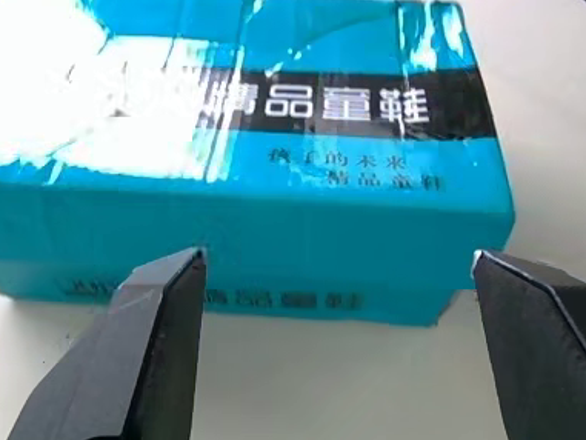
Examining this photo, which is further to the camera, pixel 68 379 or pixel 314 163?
pixel 314 163

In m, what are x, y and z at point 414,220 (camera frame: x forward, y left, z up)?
(0.193, -0.038, 0.000)

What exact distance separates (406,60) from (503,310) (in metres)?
0.153

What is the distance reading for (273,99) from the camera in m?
0.214

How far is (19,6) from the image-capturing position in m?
0.250

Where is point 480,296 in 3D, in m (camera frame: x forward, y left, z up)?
(0.105, -0.033, -0.013)

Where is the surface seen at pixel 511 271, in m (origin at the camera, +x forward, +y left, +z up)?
(0.092, -0.033, -0.008)

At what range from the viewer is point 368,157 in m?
0.199

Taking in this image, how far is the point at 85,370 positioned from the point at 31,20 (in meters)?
0.217

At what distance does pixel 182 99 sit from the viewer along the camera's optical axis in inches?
8.44

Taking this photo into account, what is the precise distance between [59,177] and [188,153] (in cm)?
4.1

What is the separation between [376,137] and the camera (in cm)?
20.4

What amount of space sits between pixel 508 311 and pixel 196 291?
48 mm

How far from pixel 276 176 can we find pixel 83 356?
12.9 centimetres

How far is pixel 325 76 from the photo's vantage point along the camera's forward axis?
22.2cm

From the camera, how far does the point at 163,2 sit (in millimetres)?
250

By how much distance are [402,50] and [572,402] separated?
183 mm

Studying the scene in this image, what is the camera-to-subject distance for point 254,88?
21.7 cm

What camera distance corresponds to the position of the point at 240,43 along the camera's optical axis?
9.16 inches

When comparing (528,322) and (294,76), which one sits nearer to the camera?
(528,322)
